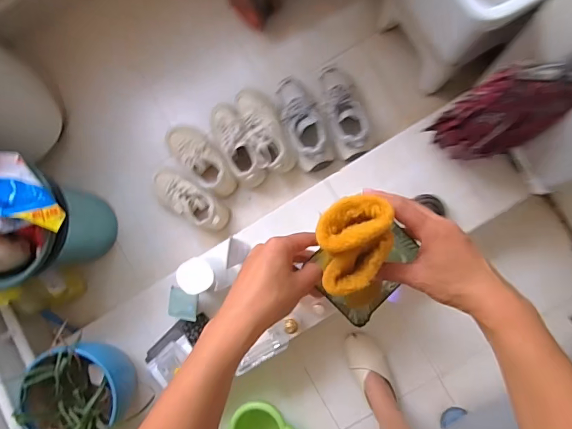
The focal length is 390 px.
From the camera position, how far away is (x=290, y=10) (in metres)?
1.091

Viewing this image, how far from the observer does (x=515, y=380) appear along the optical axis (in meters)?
0.308

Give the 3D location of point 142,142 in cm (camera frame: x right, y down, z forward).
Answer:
(-41.9, -21.0, 114.8)

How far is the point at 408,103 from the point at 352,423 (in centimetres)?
83.8

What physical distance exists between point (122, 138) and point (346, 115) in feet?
2.110

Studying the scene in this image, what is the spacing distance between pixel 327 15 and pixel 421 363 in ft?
3.179

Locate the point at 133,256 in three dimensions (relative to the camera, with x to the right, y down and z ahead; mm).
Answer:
(-407, 113, 1051)

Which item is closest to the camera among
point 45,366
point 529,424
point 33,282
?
point 529,424

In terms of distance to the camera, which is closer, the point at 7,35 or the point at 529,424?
the point at 529,424

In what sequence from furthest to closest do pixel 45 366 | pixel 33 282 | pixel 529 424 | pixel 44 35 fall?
pixel 44 35 > pixel 33 282 > pixel 45 366 > pixel 529 424

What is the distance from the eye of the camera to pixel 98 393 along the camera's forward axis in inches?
33.32

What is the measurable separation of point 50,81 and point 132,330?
0.685 m

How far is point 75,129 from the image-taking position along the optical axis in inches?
42.53

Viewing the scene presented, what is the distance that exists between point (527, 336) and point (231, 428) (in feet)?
2.655

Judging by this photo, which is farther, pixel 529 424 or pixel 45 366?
pixel 45 366

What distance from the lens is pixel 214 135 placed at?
1065 millimetres

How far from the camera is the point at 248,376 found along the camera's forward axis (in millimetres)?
1021

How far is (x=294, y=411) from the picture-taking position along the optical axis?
1013mm

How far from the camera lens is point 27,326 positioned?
958 mm

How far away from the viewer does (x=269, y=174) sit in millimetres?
1047

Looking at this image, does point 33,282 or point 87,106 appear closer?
point 33,282

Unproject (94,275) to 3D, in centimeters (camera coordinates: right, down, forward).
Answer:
(-51.8, 16.5, 106.7)

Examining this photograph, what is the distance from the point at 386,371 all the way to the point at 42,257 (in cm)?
81.2
